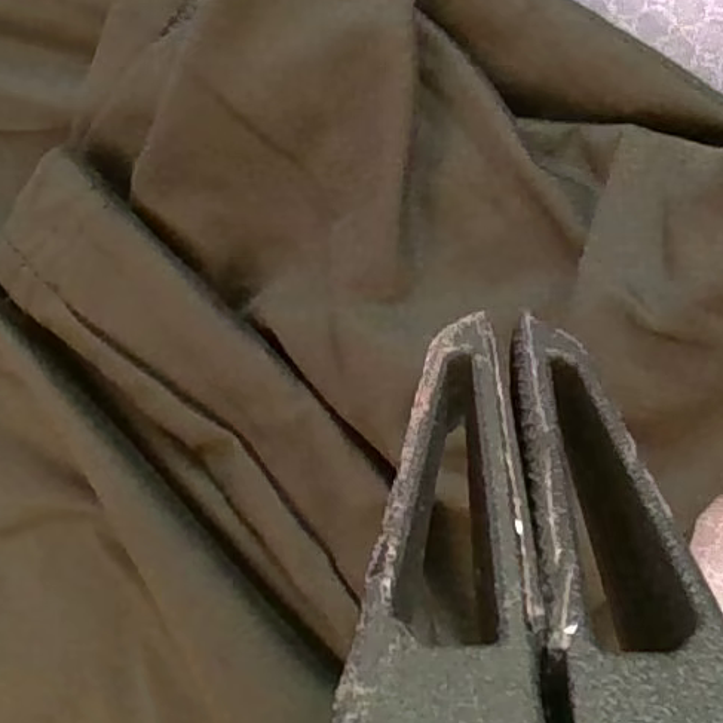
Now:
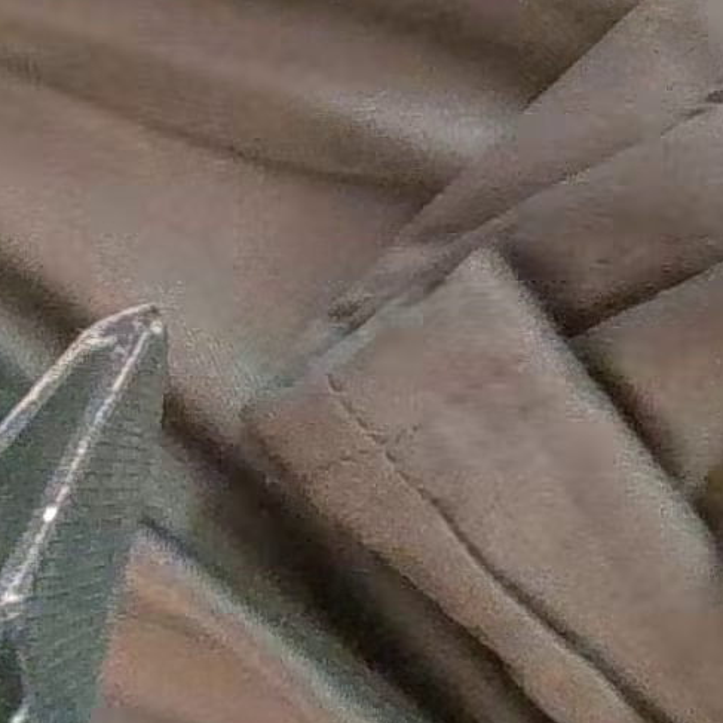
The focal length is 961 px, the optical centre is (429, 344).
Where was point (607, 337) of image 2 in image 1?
[124, 181]
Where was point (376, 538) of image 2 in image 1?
[26, 307]
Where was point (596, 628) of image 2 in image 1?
[148, 351]
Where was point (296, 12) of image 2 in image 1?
out of view
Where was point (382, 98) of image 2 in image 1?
[34, 82]
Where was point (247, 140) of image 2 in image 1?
out of view
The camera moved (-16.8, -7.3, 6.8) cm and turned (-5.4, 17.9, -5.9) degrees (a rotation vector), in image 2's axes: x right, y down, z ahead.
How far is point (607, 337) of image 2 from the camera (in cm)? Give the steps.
Same point in image 1: (124, 181)
Lens distortion: small
Without the rotation = (124, 181) rotated by (5.4, -17.9, 5.9) degrees = (-241, -5)
Shift in x = -241 - 607 = -848 px
Pixels from centre = -241 - 429 = -670 px
Depth = (focal length * move right - pixels from centre * move ahead) / shift = (961 * (-16.8) - (-670) * 6.8) / (-848) = (-16144.8 - (-4556)) / (-848) = -11588.8 / (-848) = 13.7 cm
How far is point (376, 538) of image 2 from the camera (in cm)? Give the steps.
Same point in image 1: (26, 307)
Lens distortion: small
Without the rotation = (26, 307) rotated by (5.4, -17.9, 5.9) degrees = (-390, 128)
Shift in x = -390 - 376 = -766 px
Pixels from centre = -390 - 429 = -819 px
Depth = (focal length * move right - pixels from centre * move ahead) / shift = (961 * (-16.8) - (-819) * 6.8) / (-766) = (-16144.8 - (-5569.2)) / (-766) = -10575.6 / (-766) = 13.8 cm
